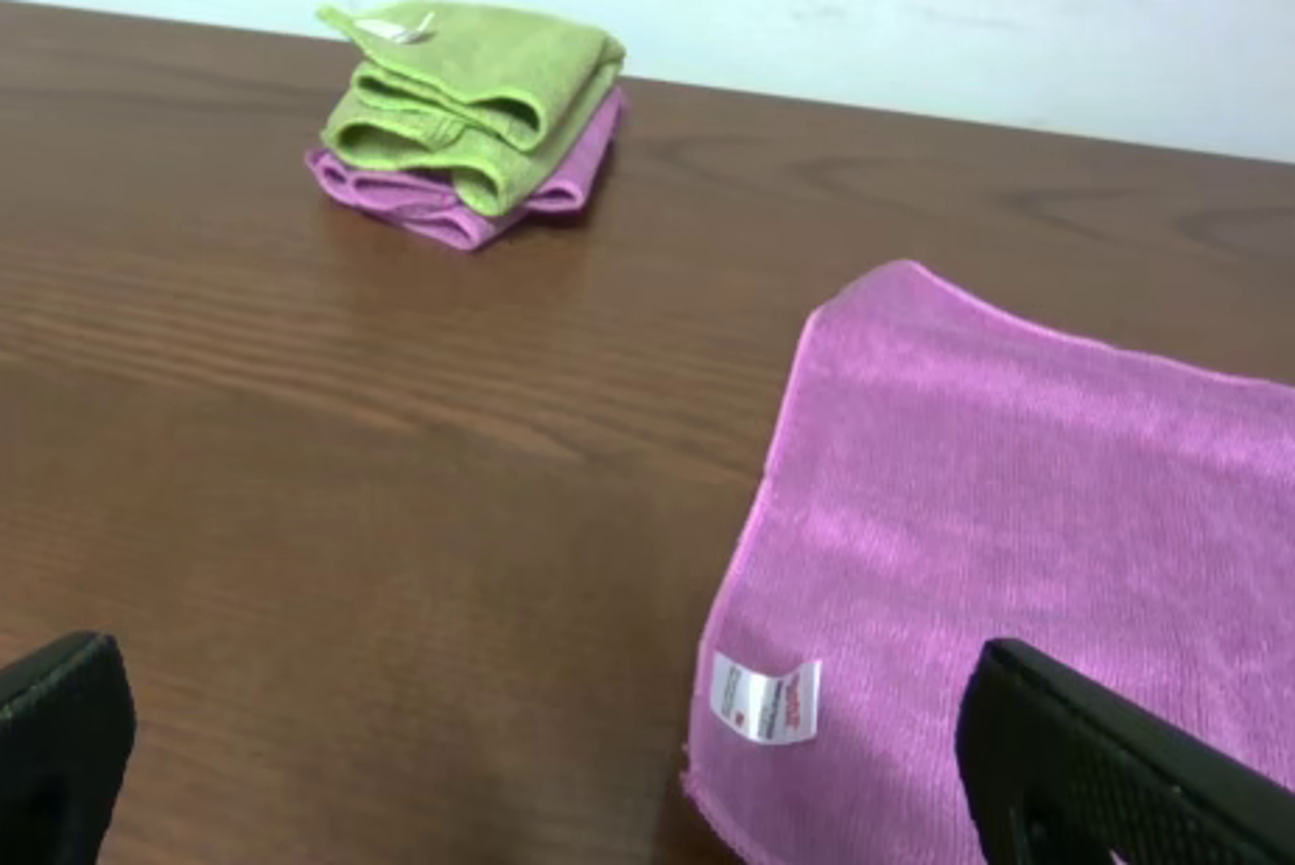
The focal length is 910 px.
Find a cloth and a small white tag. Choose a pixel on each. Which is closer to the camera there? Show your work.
Cloth: at (1075, 496), depth: about 32.9 cm
Small white tag: at (764, 706), depth: about 25.9 cm
Compare the depths: 25.9 < 32.9
Answer: small white tag
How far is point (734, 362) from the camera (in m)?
0.380
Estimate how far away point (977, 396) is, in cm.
36.8
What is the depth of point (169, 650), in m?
0.265
